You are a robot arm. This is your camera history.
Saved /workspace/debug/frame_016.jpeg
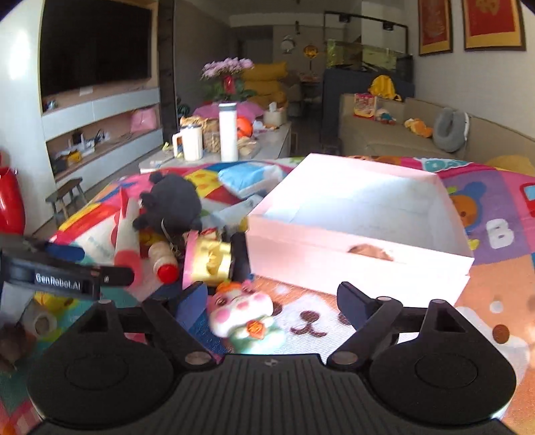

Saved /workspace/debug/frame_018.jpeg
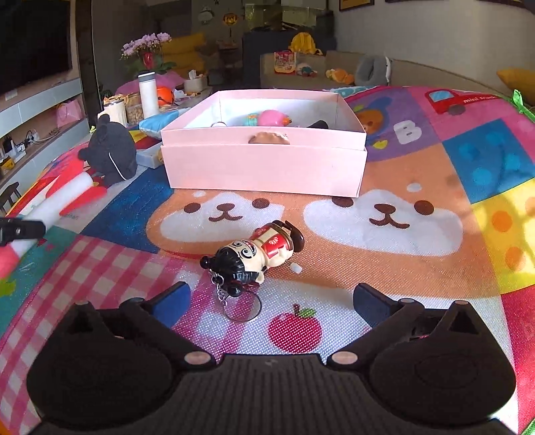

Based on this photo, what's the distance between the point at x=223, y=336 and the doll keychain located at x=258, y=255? About 5.3 cm
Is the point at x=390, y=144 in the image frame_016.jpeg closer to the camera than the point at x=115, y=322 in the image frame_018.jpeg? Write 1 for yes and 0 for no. 0
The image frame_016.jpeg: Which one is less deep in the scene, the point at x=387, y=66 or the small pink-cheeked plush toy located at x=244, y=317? The small pink-cheeked plush toy located at x=244, y=317
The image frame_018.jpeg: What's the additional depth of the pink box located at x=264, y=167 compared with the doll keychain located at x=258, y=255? About 8.0 cm
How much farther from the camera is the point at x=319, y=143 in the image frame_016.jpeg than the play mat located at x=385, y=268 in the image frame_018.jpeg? 248.3 cm
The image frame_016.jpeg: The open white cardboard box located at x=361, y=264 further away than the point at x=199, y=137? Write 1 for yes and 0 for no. 0
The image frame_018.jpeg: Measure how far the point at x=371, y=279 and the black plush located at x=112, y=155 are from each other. About 30.8 cm
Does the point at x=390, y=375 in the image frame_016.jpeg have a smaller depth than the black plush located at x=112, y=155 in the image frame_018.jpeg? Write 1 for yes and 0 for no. 1
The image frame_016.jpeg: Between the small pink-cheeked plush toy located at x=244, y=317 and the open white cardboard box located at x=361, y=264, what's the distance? About 10.0 cm
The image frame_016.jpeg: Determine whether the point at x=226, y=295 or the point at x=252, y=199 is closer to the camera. The point at x=226, y=295
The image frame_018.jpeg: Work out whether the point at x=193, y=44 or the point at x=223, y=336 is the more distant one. The point at x=193, y=44
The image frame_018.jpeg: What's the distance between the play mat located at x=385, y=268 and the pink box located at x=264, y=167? About 13.8 cm
